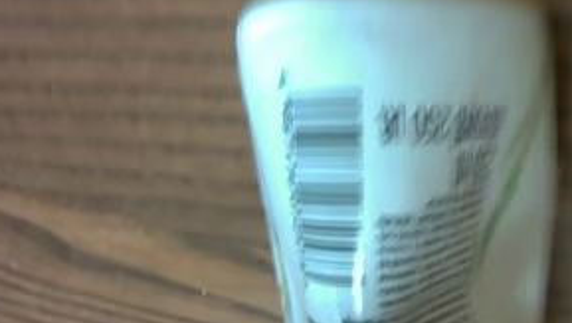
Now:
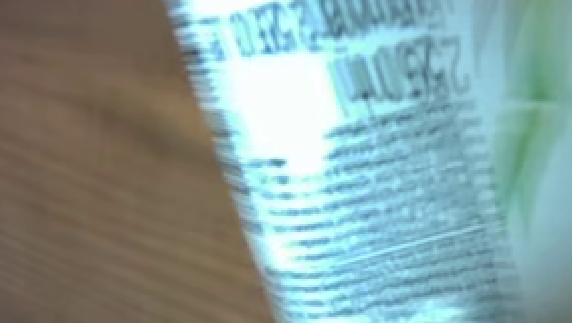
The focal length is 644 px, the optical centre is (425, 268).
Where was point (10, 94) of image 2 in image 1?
out of view
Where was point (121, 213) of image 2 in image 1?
[26, 301]
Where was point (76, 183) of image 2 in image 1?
out of view
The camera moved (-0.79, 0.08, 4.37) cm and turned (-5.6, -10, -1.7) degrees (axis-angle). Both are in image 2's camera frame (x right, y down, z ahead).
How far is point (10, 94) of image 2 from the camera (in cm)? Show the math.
In image 1: out of view, so can't triangulate
Depth by eye: about 14.0 cm
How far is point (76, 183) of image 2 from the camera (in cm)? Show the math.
In image 1: out of view, so can't triangulate
Depth by eye: about 14.3 cm
